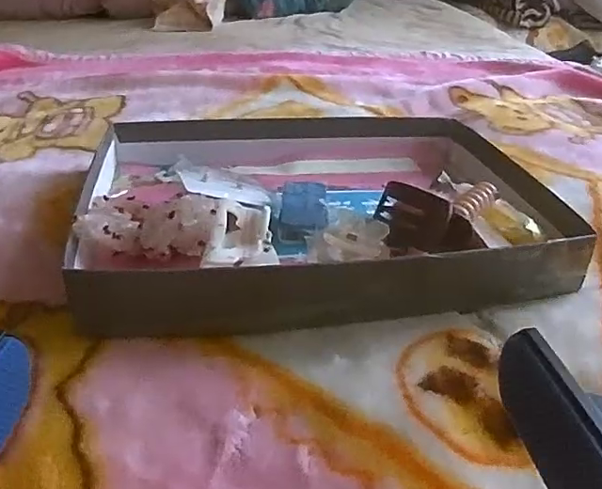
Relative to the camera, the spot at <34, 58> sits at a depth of 0.753 m.
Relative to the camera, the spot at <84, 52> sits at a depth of 0.934 m.
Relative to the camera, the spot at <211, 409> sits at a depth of 0.246 m.
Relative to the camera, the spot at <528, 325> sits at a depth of 0.300 m.
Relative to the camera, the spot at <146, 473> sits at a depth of 0.212 m.
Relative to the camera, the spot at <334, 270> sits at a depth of 0.281 m.
